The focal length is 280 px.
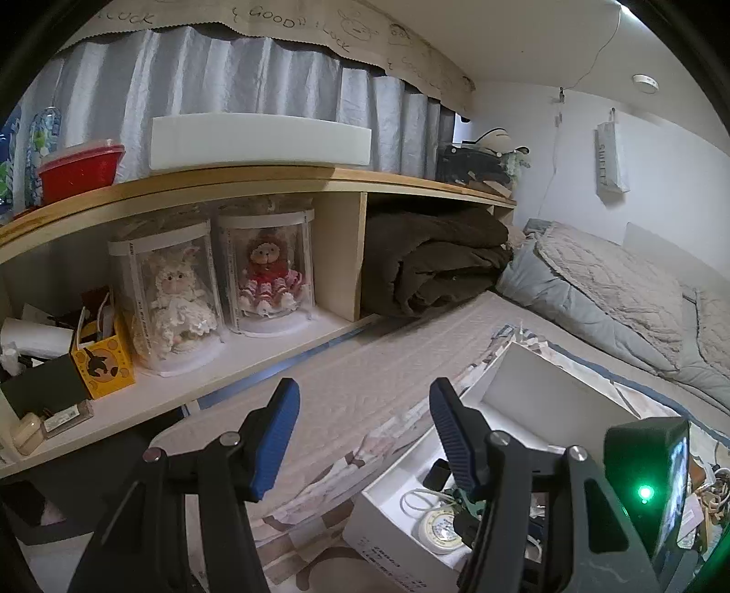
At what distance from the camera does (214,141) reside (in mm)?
194

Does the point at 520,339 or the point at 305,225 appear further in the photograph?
the point at 520,339

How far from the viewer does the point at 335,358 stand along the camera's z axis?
1.581 feet

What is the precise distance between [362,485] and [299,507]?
72 millimetres

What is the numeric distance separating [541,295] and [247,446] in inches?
34.85

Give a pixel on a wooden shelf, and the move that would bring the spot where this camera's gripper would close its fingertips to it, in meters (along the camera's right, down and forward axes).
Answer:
[274,183], offset (-0.112, -0.201, 0.189)

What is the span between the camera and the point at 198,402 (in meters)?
0.355

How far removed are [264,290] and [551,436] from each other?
1.750 ft

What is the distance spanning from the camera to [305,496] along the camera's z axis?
238 millimetres

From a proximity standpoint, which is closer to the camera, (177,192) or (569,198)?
(177,192)

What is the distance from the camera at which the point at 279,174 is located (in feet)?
1.039

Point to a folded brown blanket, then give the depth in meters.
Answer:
(434, 265), 0.510 meters

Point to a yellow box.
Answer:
(107, 361)

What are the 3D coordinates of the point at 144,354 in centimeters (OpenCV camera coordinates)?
(-33.1, 6.2, 33.0)

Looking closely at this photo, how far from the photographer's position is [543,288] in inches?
28.65

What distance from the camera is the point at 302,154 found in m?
0.261

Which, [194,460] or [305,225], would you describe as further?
[305,225]

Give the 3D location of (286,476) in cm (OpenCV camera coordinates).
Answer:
(-8.5, 18.4, 27.0)

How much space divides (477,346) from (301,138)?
514mm

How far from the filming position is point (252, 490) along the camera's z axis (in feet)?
0.204
